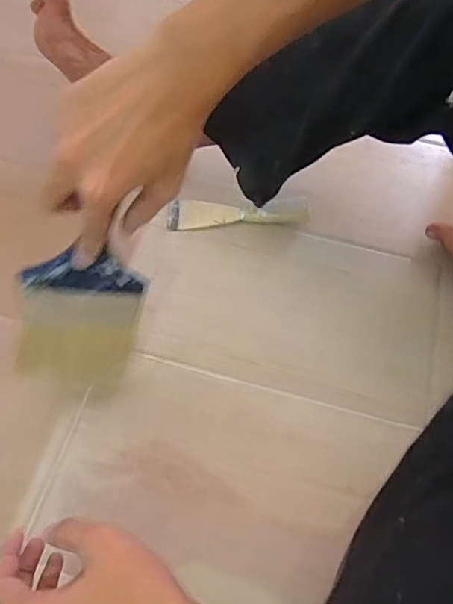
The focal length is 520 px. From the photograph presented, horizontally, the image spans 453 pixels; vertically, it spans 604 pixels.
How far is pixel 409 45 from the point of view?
40.3 centimetres

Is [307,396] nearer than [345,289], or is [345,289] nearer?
[307,396]

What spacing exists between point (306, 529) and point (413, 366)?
7.82 inches

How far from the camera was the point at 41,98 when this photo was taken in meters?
0.71

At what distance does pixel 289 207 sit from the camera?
610 mm

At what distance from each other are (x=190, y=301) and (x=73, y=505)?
0.23 meters

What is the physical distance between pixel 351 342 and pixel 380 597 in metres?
0.25

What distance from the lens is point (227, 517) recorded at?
18.38 inches

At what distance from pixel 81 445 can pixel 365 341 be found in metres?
0.30

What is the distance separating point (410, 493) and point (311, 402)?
0.13 meters

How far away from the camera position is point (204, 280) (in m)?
0.59

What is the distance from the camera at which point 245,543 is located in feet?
1.50

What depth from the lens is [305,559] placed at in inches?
17.76

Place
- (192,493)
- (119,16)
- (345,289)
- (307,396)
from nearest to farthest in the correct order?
(192,493) → (307,396) → (345,289) → (119,16)

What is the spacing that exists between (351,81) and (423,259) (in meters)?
0.25

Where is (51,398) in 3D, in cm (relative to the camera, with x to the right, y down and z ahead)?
(-16.9, 9.2, 51.7)

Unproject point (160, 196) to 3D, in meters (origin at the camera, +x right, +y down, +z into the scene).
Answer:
(-0.044, -0.073, 0.352)

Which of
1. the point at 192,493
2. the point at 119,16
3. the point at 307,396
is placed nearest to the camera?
the point at 192,493

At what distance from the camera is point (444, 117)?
44.3 centimetres

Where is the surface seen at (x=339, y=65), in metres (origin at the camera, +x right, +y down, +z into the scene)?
(0.098, -0.205, 0.435)

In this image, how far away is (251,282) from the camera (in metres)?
0.59

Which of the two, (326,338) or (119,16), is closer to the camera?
(326,338)
